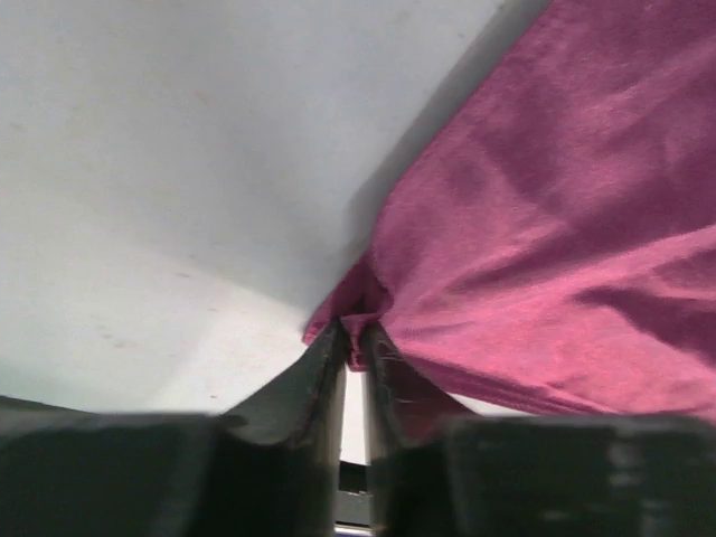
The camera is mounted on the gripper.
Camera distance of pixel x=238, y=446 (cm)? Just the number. 3.4
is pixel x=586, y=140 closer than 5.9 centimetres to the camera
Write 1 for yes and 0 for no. 0
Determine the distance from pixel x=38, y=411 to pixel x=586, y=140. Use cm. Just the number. 19.6
